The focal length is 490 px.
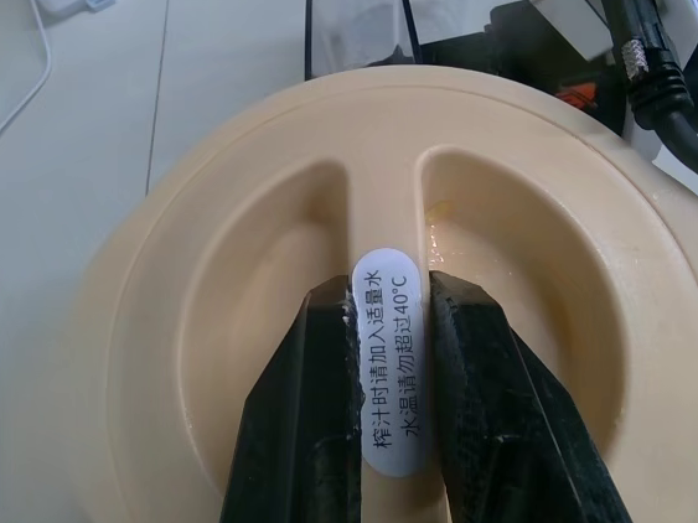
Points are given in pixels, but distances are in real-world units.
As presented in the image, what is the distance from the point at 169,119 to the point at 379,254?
28.6 cm

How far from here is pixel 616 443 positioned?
86 mm

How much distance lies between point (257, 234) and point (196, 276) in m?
0.018

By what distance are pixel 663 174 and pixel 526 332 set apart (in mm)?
45

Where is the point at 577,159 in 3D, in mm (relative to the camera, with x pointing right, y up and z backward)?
(50, 22, -106)

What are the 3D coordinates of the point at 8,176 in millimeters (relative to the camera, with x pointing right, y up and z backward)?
(-232, 58, -325)

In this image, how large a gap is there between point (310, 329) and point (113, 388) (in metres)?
0.050

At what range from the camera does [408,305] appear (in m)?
0.090

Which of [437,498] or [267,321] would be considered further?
[267,321]

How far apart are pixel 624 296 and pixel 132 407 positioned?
0.325ft

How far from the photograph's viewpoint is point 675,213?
10.0 cm

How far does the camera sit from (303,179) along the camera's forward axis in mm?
111

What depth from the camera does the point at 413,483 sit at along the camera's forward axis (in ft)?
0.274

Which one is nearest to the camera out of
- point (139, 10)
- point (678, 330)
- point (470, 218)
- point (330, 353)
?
point (330, 353)

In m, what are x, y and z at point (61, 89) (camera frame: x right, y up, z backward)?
(-0.210, 0.126, -0.348)

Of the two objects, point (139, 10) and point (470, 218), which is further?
point (139, 10)

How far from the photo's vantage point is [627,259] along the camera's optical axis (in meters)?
0.098

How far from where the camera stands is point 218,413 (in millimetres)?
102

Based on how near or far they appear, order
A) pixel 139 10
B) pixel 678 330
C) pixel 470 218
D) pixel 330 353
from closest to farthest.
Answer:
pixel 330 353 < pixel 678 330 < pixel 470 218 < pixel 139 10

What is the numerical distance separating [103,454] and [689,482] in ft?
0.349

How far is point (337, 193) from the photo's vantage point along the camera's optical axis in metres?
0.112

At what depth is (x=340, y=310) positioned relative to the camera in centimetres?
7.9

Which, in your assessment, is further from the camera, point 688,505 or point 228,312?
point 228,312
